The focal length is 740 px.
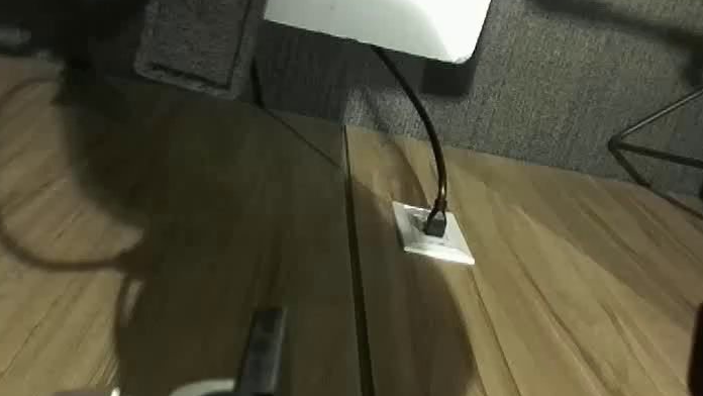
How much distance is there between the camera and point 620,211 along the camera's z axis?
1.157 meters

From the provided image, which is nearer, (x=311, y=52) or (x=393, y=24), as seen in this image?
(x=393, y=24)

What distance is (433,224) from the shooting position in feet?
2.833

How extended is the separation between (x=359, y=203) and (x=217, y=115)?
31.6 centimetres

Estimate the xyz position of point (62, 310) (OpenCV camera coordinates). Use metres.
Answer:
(-0.213, 0.083, 0.543)

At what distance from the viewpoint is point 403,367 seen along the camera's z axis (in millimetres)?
590

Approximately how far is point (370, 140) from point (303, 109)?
128mm

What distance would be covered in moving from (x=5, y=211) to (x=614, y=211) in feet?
2.836

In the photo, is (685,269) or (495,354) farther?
(685,269)

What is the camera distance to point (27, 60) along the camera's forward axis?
1.128 meters

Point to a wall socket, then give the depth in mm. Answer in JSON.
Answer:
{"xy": [459, 246], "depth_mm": 858}

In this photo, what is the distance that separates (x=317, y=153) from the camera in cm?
105.3

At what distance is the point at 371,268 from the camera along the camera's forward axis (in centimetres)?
74.8

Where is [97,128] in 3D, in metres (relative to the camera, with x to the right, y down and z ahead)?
(-0.313, -0.084, 0.928)

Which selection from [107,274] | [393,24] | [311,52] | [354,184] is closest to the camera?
[393,24]

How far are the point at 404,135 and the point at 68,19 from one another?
54.9 centimetres

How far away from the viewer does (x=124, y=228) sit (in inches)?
27.34

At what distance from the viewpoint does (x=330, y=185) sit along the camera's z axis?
0.943 metres
